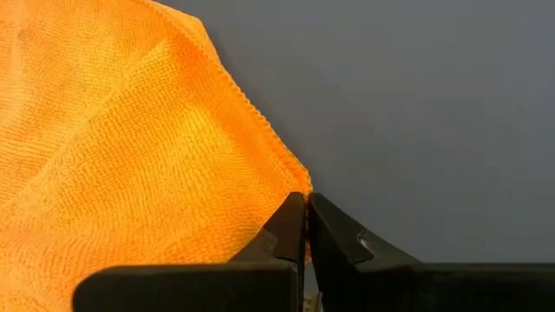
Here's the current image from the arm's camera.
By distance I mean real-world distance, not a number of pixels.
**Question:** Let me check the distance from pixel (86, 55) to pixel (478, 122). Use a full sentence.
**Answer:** The actual distance between pixel (86, 55) and pixel (478, 122) is close to 7.6 inches.

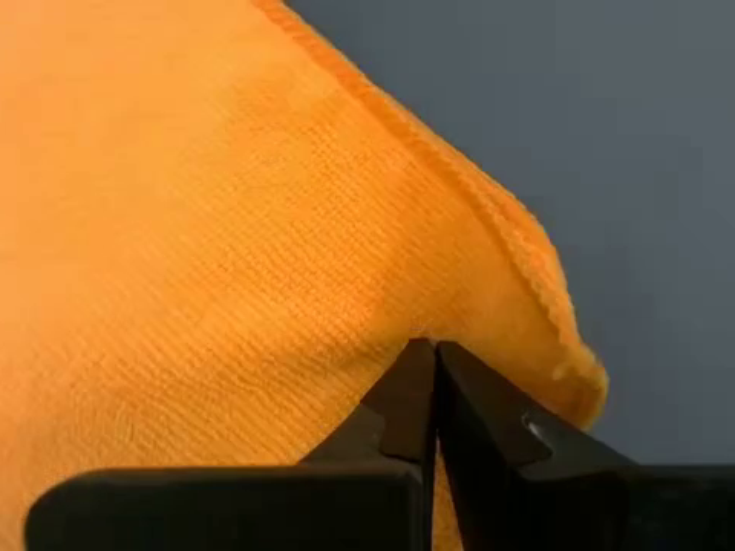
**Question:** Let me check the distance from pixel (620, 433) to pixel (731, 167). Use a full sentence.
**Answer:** The actual distance between pixel (620, 433) and pixel (731, 167) is close to 3.1 inches.

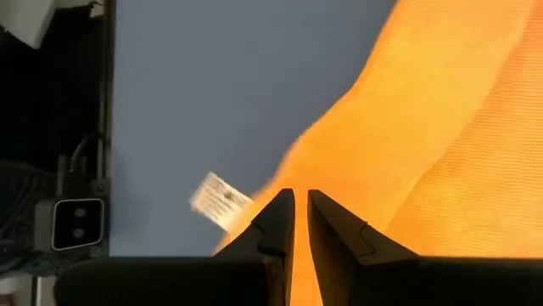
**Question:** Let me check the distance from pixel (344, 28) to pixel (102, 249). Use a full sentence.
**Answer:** The actual distance between pixel (344, 28) and pixel (102, 249) is close to 12.4 inches.

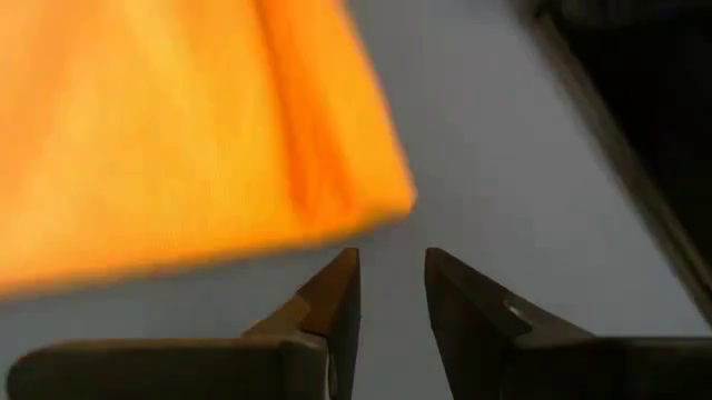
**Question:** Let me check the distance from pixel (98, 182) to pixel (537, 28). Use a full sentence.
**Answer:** The actual distance between pixel (98, 182) and pixel (537, 28) is close to 9.9 inches.

